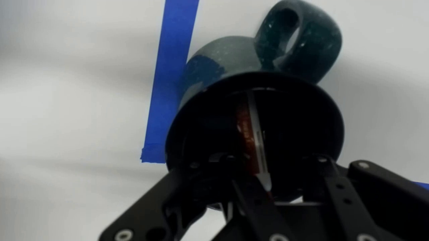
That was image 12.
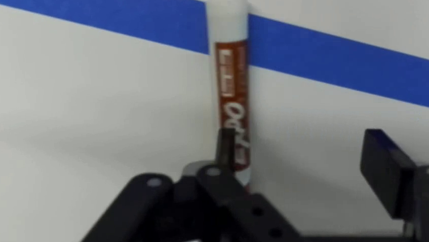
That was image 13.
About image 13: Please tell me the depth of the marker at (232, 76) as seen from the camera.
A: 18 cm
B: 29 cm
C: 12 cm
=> A
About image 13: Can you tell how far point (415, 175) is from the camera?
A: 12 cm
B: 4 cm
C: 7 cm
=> A
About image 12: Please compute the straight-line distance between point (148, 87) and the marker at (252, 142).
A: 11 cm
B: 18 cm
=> A
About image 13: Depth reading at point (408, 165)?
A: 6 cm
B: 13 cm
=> B
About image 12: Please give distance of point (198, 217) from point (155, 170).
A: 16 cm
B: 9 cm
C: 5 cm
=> A
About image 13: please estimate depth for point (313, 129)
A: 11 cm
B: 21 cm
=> B
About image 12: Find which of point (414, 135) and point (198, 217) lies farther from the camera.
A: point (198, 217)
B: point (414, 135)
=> B
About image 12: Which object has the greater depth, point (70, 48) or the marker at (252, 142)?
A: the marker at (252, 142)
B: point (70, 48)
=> B
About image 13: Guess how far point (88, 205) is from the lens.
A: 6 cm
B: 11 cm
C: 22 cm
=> C
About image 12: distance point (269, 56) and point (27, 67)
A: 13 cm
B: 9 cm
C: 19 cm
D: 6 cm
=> C
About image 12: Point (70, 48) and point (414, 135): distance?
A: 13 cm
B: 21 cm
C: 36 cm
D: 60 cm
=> C
